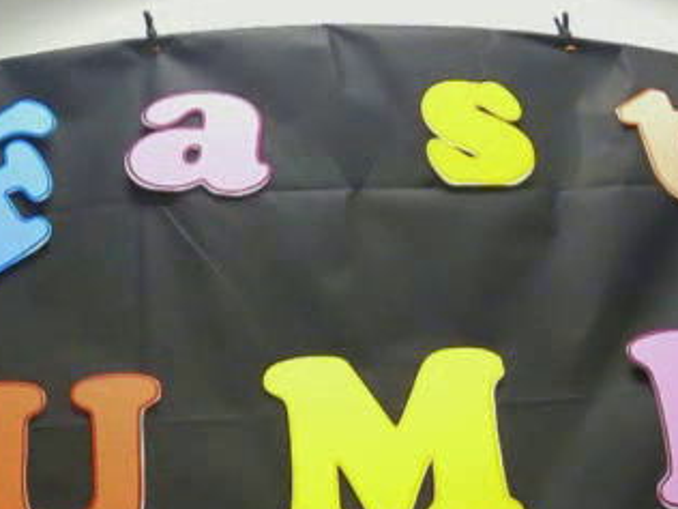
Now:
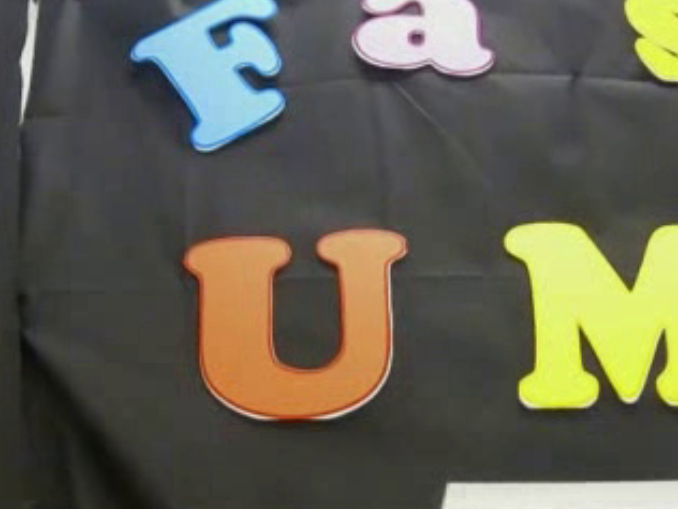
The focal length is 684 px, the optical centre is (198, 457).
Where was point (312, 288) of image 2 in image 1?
[65, 437]
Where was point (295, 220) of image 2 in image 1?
[53, 361]
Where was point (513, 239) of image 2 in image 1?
[273, 377]
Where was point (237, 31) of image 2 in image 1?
[12, 150]
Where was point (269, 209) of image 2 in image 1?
[28, 349]
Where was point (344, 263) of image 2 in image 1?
[97, 409]
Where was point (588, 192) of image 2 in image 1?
[358, 318]
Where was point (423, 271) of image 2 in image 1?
[178, 416]
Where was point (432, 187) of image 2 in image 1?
[192, 322]
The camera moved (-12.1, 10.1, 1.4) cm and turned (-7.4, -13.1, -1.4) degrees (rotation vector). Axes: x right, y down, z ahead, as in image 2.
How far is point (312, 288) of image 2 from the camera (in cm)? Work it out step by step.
In image 1: (65, 437)
Lens distortion: too large to triangulate
Depth by eye ≈ 87.2 cm
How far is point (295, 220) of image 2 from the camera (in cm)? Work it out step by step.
In image 1: (53, 361)
Lens distortion: too large to triangulate
Depth by eye ≈ 88.2 cm
